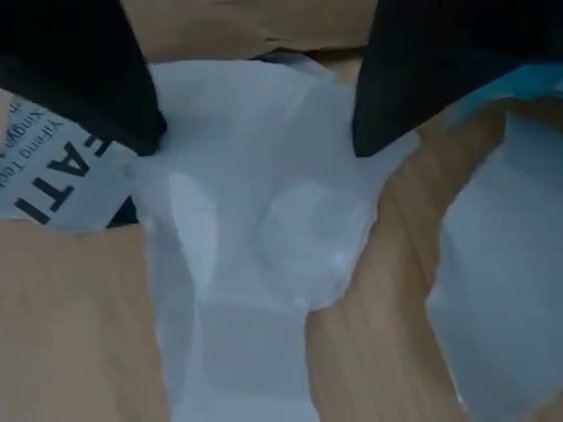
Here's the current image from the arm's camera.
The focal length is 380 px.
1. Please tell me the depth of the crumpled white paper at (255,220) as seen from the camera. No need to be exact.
About 4 inches
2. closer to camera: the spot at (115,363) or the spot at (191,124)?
The spot at (115,363)
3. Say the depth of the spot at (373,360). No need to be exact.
About 3 inches
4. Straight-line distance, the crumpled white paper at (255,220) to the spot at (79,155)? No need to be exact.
About 2 inches
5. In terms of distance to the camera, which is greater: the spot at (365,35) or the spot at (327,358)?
The spot at (365,35)
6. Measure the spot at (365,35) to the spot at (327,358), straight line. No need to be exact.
About 4 inches
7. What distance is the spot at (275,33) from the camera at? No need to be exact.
About 5 inches
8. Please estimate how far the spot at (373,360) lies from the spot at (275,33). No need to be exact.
About 4 inches
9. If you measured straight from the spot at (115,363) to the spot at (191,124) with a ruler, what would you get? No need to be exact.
About 3 inches
